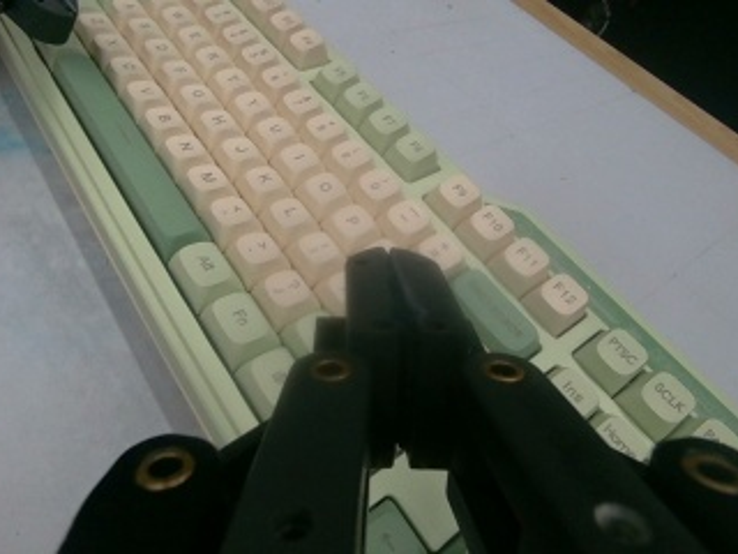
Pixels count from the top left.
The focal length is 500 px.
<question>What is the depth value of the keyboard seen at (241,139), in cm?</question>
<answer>Approximately 20.1cm.</answer>
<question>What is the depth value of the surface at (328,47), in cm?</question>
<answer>Approximately 25.0cm.</answer>
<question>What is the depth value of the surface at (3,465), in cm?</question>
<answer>Approximately 13.8cm.</answer>
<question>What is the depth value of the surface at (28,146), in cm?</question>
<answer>Approximately 21.0cm.</answer>
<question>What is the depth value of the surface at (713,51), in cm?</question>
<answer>Approximately 147.3cm.</answer>
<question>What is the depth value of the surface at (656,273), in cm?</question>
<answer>Approximately 26.4cm.</answer>
